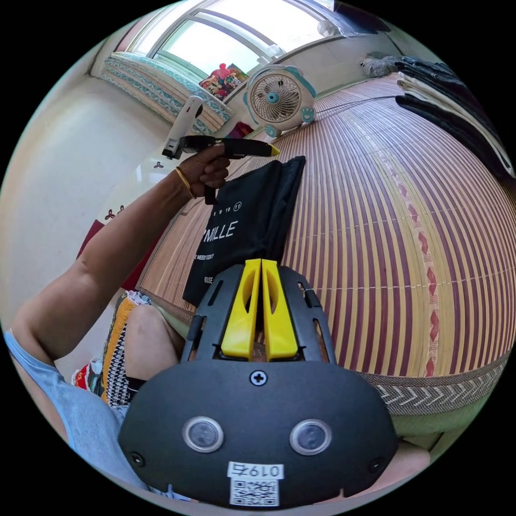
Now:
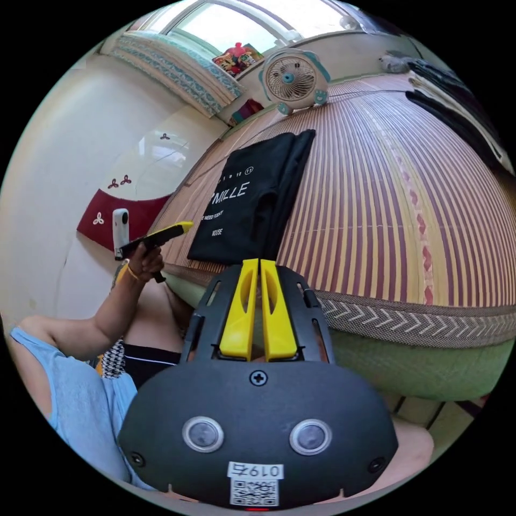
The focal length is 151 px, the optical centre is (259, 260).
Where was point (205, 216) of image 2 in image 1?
[197, 255]
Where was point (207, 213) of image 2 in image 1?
[199, 252]
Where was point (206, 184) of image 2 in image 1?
[200, 215]
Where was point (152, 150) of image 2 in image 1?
[149, 177]
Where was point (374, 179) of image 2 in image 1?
[375, 216]
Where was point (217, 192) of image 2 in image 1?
[208, 228]
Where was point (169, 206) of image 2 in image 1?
[167, 235]
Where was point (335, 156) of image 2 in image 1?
[328, 186]
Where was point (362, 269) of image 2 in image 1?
[361, 338]
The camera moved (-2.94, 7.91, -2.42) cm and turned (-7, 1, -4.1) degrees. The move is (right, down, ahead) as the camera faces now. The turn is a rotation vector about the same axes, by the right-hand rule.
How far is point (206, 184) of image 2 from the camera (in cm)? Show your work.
Same point in image 1: (200, 215)
Lens distortion: too large to triangulate
Depth ≈ 105.9 cm
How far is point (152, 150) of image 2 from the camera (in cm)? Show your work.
Same point in image 1: (149, 177)
Lens distortion: too large to triangulate
Depth ≈ 139.8 cm
